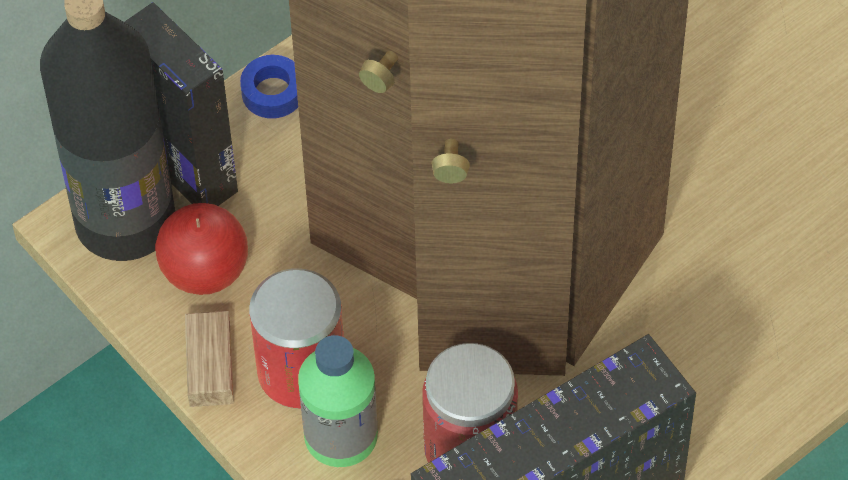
Q: For this image, determine the depth of the bottle at (338, 403). I need it in metres.
A: roughly 2.27 m
Q: Estimate depth: the box at (189, 110). I need it in metres.
A: roughly 2.35 m
Q: From this vantage point, how far off is the block at (209, 359) (metres)?
A: roughly 2.38 m
Q: Does pixel (346, 240) appear deeper in the image than pixel (424, 41)? Reply YES or NO.
A: YES
